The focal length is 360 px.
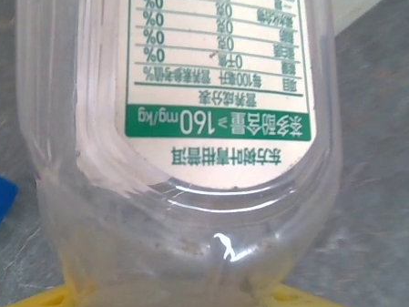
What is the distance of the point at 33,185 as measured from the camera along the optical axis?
8.40 inches

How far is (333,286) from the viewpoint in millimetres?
269

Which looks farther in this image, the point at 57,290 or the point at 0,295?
the point at 0,295

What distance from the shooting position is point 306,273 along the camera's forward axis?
0.26 meters

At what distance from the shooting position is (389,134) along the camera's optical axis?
0.35 metres

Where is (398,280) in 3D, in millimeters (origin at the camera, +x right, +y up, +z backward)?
(153, -101, -293)

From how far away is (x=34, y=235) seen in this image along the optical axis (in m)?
0.20

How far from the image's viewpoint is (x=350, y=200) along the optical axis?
0.30 meters

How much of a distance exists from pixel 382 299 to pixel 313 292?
6.2 cm

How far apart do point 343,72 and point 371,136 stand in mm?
66

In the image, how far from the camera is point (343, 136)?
323 millimetres

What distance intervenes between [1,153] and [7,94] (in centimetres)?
4.2

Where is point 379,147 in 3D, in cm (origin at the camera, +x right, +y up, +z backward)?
(15.6, 0.5, -33.6)

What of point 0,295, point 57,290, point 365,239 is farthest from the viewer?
point 365,239

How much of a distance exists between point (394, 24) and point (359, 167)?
19.0cm

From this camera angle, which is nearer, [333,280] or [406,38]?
[333,280]

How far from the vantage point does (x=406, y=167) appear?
0.34 m

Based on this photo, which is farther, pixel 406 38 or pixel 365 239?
pixel 406 38

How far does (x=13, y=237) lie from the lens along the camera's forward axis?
0.20 meters

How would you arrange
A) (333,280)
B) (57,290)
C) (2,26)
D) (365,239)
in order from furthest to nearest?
1. (365,239)
2. (333,280)
3. (2,26)
4. (57,290)

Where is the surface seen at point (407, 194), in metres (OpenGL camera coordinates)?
(0.177, -0.036, -0.328)

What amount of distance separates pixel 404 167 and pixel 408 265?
8.7 centimetres

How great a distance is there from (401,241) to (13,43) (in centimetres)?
33.8
